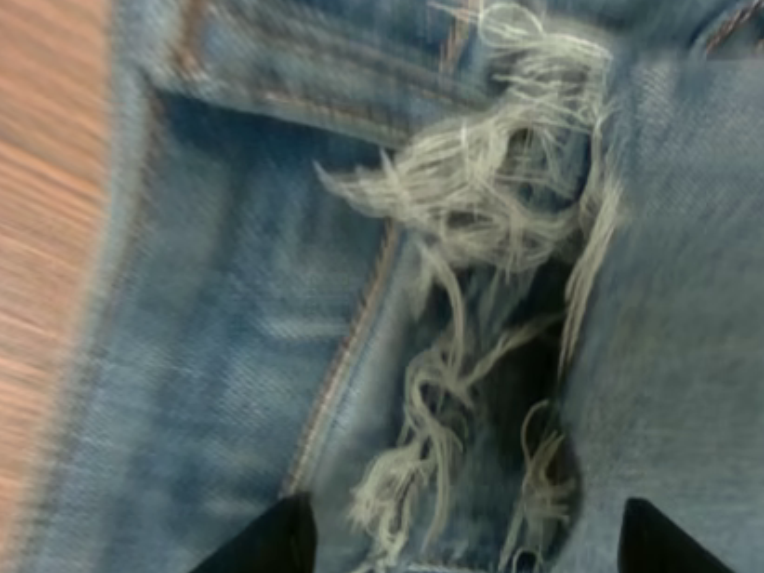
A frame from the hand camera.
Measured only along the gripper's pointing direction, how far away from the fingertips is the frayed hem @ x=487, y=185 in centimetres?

4.1 centimeters.

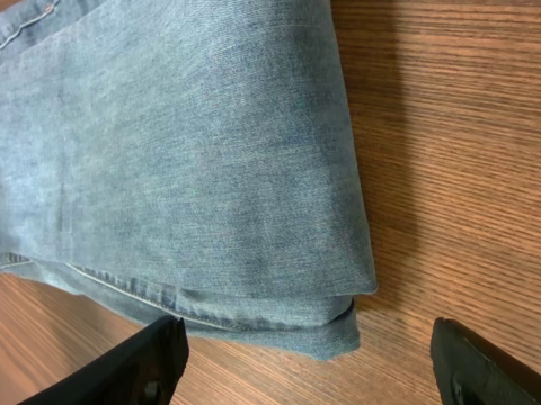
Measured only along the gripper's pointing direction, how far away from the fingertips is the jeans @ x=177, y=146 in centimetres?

12.1 centimeters.

